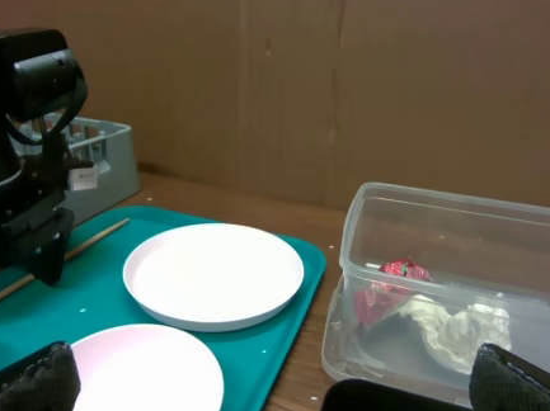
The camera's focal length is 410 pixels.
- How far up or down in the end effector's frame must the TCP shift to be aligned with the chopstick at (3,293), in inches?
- The up/down offset of the chopstick at (3,293) from the tool axis, in the gripper frame, is 6.5 in down.
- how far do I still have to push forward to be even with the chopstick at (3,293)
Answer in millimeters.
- Approx. 257 mm.
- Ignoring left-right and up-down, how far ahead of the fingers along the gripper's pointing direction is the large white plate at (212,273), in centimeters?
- Approx. 30.7 cm.
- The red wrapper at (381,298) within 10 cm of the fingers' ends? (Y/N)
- N.
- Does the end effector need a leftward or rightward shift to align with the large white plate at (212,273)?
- Left for the large white plate at (212,273).
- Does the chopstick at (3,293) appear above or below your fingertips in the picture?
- In the picture, the chopstick at (3,293) is above the fingertips.
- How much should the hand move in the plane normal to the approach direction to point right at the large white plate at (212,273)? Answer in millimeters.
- The gripper should go 66 mm to the left and 172 mm down.
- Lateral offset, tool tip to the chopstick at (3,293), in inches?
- 10.4 in to the left, more or less.
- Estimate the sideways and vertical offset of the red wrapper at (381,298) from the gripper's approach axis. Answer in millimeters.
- To line the gripper up with the red wrapper at (381,298) in its own frame, it should move 79 mm to the right and 110 mm down.
